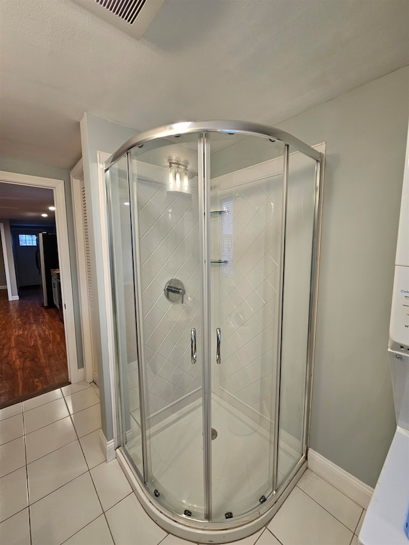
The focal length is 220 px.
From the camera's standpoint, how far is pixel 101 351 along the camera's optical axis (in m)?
1.64

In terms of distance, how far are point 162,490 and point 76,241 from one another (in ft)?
7.78

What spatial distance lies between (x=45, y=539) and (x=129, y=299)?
1.35 m

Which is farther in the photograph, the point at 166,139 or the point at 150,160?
the point at 150,160

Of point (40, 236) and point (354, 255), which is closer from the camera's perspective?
point (354, 255)

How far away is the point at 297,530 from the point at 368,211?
1.81m

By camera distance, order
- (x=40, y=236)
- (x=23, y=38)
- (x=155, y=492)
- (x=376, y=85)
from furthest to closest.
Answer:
1. (x=40, y=236)
2. (x=155, y=492)
3. (x=376, y=85)
4. (x=23, y=38)

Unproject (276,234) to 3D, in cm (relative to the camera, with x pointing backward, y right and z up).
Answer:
(-160, 52, 27)

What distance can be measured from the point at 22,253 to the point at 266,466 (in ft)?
30.4

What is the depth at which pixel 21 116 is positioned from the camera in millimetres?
1450

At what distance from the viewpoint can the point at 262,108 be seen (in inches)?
56.1

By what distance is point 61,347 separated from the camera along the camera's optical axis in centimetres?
351

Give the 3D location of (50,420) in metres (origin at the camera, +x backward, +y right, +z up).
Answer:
(-2.09, -1.45, -1.38)

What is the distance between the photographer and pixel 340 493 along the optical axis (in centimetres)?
142

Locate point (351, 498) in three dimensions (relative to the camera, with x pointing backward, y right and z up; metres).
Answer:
(-1.39, 0.92, -1.41)

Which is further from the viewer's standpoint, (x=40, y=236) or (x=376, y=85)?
(x=40, y=236)

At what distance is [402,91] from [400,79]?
6 cm

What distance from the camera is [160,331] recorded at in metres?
1.83

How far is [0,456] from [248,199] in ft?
9.13

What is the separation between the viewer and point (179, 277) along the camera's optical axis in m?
1.81

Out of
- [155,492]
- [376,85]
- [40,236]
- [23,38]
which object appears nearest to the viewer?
[23,38]

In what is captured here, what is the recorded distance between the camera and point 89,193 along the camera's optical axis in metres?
1.50

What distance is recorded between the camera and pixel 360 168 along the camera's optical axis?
1235 mm
